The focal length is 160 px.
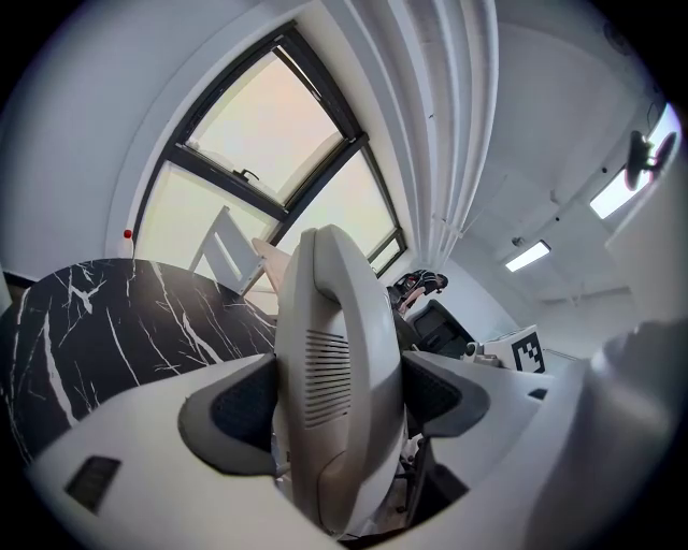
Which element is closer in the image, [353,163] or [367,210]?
[353,163]

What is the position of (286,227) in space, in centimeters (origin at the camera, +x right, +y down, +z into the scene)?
(-42.7, -36.5, 118.9)

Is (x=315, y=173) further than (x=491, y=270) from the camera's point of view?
No

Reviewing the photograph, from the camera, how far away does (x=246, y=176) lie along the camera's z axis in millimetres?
837

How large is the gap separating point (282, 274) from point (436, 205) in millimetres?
1645

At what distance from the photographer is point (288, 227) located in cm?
120.5

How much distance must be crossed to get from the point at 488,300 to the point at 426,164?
3583 mm

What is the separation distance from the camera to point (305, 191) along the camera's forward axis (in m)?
1.10

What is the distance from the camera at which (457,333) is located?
420 millimetres

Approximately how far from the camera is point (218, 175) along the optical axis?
27.11 inches

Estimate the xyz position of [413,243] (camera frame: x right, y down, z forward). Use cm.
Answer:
(122.1, -53.2, 261.4)

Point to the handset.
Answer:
(334, 356)

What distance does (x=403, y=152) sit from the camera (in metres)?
1.00

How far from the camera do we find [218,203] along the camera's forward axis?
2.669 feet

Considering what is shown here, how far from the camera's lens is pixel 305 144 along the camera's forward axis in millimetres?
908

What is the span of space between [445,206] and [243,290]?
1780 mm

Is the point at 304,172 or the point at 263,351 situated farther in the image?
the point at 304,172

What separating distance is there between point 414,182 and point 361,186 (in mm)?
510
